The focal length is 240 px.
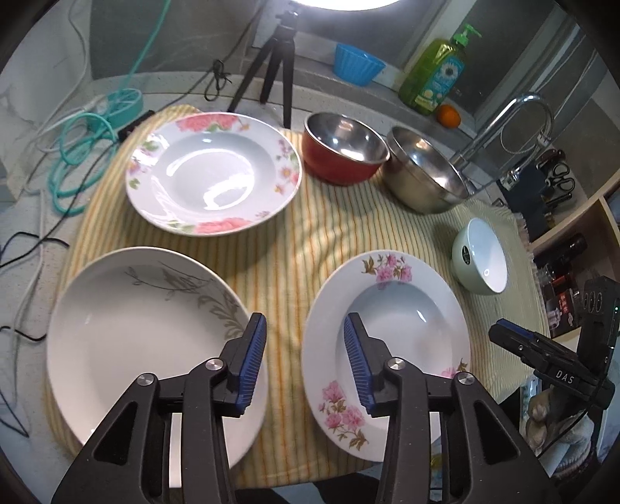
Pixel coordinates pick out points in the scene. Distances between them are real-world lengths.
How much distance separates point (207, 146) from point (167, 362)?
0.743 ft

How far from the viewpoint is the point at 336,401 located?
15.3 centimetres

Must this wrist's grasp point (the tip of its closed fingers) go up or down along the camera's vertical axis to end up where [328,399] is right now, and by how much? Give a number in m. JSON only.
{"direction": "down", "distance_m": 0.067}

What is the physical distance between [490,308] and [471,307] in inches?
2.58

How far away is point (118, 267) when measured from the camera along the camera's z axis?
0.143 m

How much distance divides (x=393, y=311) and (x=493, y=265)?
203 mm

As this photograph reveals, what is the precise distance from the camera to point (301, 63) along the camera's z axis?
0.368m

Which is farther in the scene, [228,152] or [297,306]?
[228,152]

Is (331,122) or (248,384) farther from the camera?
(331,122)

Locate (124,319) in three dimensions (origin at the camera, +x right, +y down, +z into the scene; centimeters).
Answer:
(-14.3, 4.9, 14.4)

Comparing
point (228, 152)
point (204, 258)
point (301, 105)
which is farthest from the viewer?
point (301, 105)

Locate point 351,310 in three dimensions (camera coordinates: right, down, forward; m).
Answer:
(0.038, 0.045, 0.195)

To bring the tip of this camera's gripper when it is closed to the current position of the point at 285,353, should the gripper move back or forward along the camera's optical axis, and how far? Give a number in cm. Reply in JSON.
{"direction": "forward", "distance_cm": 4.9}

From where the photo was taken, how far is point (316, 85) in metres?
0.379

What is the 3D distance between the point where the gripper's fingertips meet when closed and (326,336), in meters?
0.049

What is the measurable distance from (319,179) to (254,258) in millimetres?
134

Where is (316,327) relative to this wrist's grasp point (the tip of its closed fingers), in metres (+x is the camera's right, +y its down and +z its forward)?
(0.008, 0.016, 0.039)

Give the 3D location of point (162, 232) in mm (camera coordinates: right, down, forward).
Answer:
(-131, -23, 188)

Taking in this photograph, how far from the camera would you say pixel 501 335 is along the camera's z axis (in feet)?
0.503

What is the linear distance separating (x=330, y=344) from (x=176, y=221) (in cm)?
15.6

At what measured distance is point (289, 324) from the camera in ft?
0.629

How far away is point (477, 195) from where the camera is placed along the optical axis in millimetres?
539

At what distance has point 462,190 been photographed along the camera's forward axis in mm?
287

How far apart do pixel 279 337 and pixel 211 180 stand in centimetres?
17.0

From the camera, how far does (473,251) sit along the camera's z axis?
287 mm

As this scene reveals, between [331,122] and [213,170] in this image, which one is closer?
[213,170]

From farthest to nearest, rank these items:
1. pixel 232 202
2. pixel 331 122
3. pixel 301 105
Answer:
pixel 301 105
pixel 331 122
pixel 232 202
